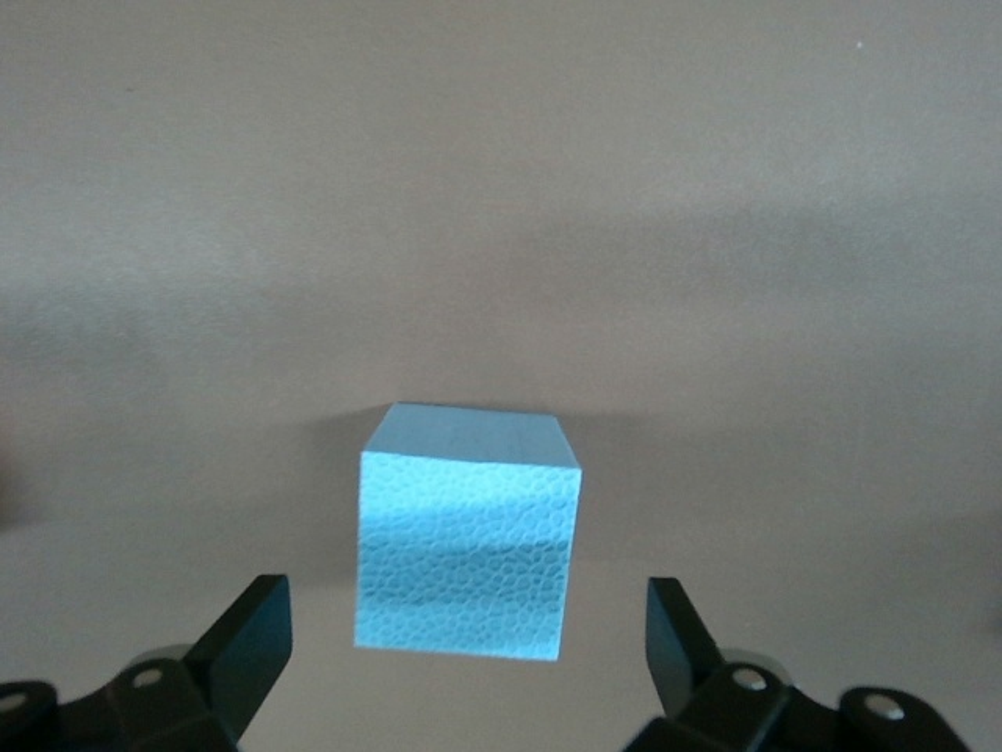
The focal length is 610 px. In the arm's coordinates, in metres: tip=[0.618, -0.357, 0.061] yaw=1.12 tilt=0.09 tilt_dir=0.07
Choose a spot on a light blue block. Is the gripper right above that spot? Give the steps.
Light blue block: at (464, 535)
Going straight down, the gripper lands at: (468, 601)
Error right in the picture ≈ -0.001 m
Error up in the picture ≈ 0.020 m
Picture right, in the arm's axes = (cos(yaw), sin(yaw)) = (cos(1.12), sin(1.12)) = (0.436, 0.900)
Picture up, in the arm's axes = (-sin(yaw), cos(yaw)) = (-0.900, 0.436)
Move = error right × picture right + error up × picture up = -0.001 × (0.436, 0.900) + 0.020 × (-0.900, 0.436) = (-0.018, 0.008) m
New position = tip + move = (0.618, -0.357) + (-0.018, 0.008) = (0.600, -0.349) m
Distance to move = √((-0.018)² + 0.008²) = 0.01970 m
Lined up (within 0.02 m)? 0.01970 < 0.02, so yes
